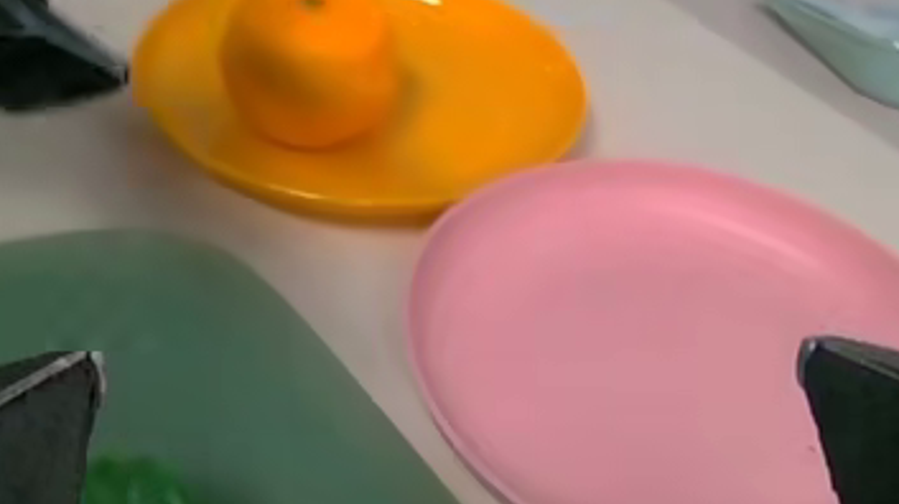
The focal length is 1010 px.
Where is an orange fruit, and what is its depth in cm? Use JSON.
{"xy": [309, 57], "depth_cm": 38.3}
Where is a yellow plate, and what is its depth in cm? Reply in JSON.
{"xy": [500, 110], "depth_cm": 45.1}
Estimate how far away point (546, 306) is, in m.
0.357
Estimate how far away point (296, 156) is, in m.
0.406
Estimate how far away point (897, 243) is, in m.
0.412
